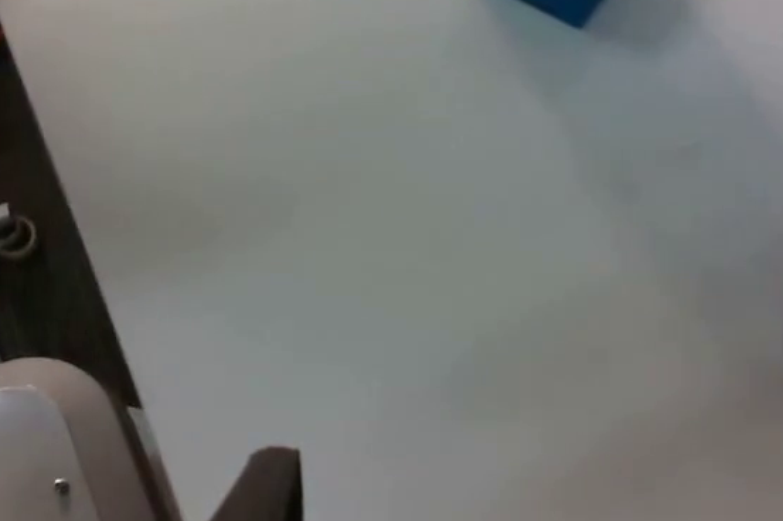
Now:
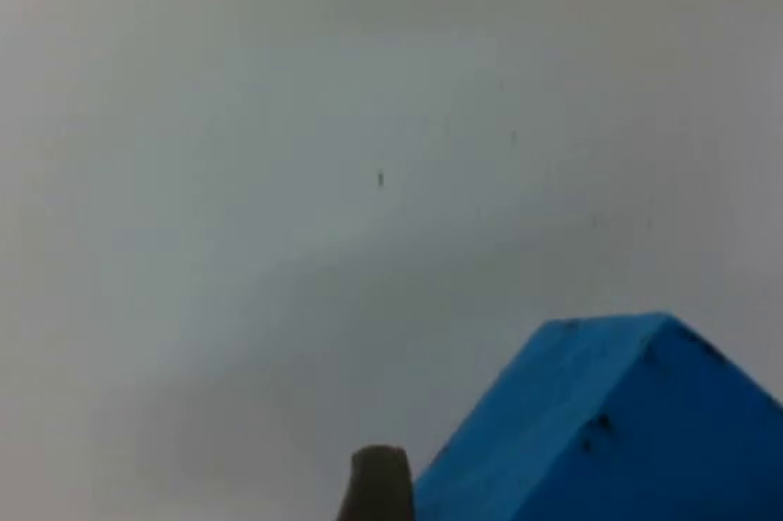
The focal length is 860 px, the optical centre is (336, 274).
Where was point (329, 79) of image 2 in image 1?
out of view
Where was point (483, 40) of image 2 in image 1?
out of view
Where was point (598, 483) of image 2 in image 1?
out of view
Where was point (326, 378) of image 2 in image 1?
out of view
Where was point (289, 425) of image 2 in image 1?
out of view
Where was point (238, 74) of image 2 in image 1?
out of view
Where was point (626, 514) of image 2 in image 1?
out of view
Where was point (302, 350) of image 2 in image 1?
out of view
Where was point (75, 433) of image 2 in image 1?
[315, 5]
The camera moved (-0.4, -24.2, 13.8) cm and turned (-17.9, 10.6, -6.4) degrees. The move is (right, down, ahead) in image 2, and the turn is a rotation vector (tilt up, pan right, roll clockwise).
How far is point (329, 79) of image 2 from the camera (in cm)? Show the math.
Same point in image 1: out of view, so can't triangulate
Depth ≈ 16.1 cm
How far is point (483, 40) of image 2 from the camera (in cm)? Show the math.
Same point in image 1: out of view, so can't triangulate
Depth ≈ 16.5 cm
